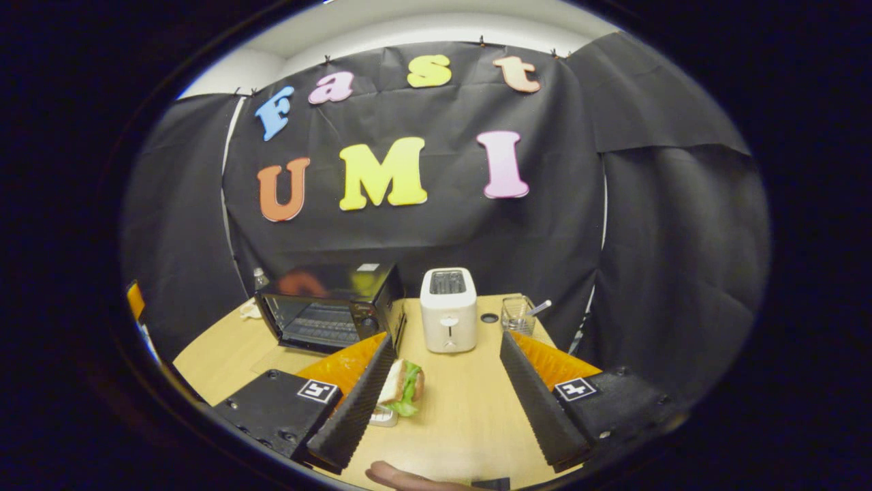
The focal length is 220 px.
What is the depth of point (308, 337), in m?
0.448
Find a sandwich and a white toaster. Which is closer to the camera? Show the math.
Sandwich: at (404, 384), depth ≈ 26.1 cm
White toaster: at (449, 295), depth ≈ 47.7 cm
Compare the depths: 26.1 < 47.7
Closer: sandwich
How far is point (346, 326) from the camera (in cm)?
51.3
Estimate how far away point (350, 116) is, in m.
0.708
